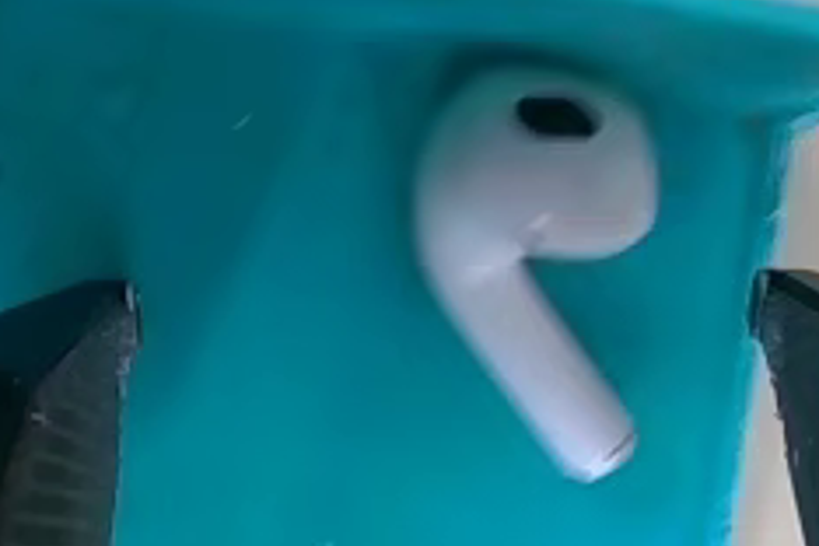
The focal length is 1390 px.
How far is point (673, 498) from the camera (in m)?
0.127
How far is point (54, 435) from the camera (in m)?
0.078
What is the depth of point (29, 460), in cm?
7.3
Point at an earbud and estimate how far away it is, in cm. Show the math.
Location: (540, 166)
Edge pixels: (517, 409), (548, 71)
Span in pixels = sqrt((548 - 517)^2 + (409 - 71)^2) = 339 px
True span ≈ 2.9 cm
Distance from the camera = focal length * true span / span in pixels = 1390 * 2.9 / 339 = 11.9 cm
